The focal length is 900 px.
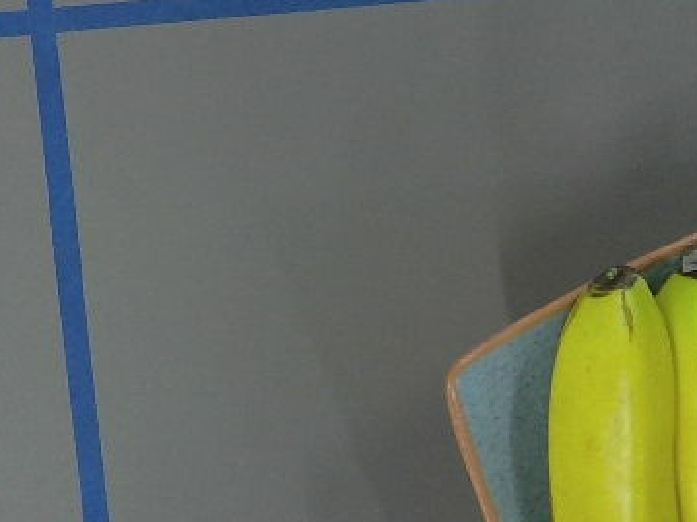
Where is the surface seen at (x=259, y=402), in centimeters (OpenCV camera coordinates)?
(-3.7, 5.8, 37.0)

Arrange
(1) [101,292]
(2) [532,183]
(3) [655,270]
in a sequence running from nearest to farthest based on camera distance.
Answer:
1. (3) [655,270]
2. (1) [101,292]
3. (2) [532,183]

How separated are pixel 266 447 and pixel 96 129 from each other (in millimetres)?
146

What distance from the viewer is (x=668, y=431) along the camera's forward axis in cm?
31.6

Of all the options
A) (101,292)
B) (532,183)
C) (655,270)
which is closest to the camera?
(655,270)

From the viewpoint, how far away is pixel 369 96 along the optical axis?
0.366 metres

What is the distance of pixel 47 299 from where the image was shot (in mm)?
350

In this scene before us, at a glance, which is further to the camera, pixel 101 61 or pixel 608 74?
pixel 608 74

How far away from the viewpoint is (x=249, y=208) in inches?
14.23

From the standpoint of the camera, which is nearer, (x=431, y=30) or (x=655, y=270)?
(x=655, y=270)

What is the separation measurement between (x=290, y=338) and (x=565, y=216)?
125 millimetres

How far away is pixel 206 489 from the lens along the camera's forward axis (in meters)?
0.369

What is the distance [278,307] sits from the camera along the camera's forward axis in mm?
368

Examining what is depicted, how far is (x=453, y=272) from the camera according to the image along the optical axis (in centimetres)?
37.9

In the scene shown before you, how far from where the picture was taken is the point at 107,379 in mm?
358

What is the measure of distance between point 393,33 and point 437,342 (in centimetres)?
12.8

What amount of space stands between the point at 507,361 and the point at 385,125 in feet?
0.357

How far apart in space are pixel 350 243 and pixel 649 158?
131 mm

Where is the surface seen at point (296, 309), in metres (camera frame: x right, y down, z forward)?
(-0.021, 0.020, 0.369)

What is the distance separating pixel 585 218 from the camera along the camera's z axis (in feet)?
1.270

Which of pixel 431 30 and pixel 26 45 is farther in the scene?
pixel 431 30

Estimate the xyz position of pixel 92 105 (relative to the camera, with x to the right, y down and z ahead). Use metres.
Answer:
(-0.101, -0.061, 0.346)

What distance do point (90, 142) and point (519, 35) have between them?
18.0 centimetres
